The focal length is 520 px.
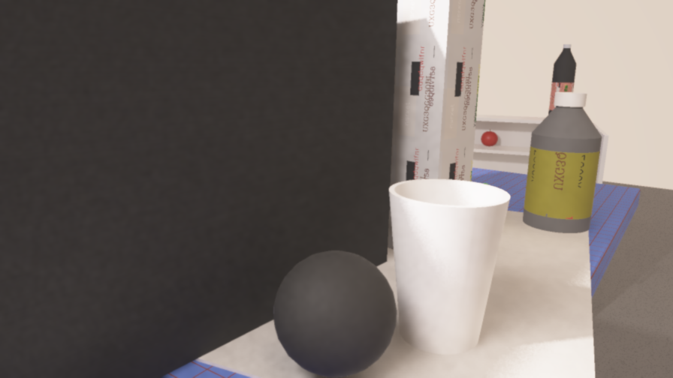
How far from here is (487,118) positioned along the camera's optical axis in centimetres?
223.6

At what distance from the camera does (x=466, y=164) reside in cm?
45.9

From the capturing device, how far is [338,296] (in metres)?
0.253

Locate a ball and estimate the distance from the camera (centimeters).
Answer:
(335,313), 25.1 centimeters

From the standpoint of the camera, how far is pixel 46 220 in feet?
0.719

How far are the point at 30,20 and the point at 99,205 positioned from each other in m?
0.081

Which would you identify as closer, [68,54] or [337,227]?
[68,54]

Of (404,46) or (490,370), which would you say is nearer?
(490,370)

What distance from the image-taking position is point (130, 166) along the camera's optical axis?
24.5cm

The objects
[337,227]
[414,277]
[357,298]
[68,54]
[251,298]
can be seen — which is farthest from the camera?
[337,227]

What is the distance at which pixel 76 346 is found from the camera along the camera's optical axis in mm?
239

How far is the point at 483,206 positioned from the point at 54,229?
0.675ft

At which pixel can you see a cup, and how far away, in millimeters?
(445, 259), 285 millimeters

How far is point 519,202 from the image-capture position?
66.3 cm

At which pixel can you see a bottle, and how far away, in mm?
(562, 168), 521 mm

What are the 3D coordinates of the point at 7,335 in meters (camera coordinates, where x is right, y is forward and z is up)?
(-0.135, 0.214, -0.060)

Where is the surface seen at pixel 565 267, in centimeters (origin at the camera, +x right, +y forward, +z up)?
(19.5, 44.3, -6.7)

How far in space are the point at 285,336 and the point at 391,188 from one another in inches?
4.25

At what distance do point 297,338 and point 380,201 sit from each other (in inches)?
7.44

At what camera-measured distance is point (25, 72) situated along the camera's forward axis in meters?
0.204
